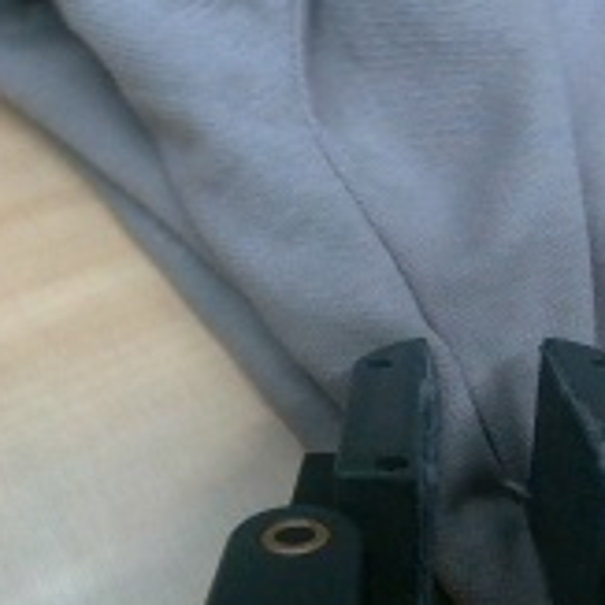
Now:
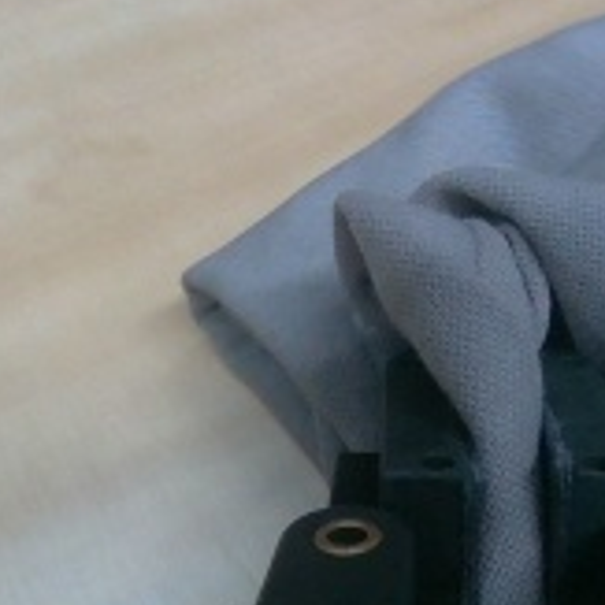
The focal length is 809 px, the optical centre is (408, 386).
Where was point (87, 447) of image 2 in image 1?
out of view
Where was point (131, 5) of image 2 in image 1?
out of view
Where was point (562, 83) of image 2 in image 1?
out of view
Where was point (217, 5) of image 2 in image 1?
out of view
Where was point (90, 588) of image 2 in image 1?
out of view
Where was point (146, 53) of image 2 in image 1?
out of view
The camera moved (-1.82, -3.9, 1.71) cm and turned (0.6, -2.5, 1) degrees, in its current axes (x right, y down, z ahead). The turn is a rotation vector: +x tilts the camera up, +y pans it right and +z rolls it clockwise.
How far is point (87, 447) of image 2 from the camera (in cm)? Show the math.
Match in image 1: out of view, so can't triangulate
Depth by eye ≈ 12.0 cm
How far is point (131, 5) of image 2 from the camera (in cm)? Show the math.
Match in image 1: out of view, so can't triangulate
Depth by eye ≈ 16.8 cm
